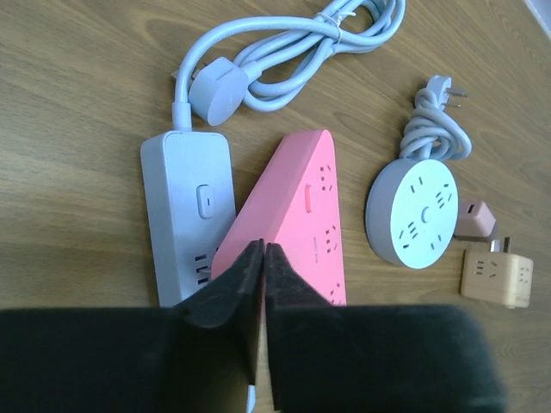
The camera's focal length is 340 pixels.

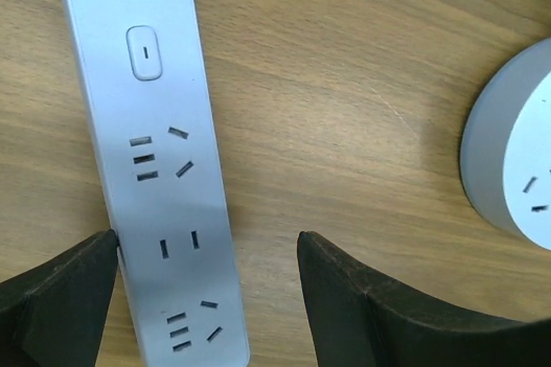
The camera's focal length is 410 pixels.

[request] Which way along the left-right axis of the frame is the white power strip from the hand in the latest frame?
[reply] left
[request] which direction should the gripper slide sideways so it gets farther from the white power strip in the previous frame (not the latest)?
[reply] right
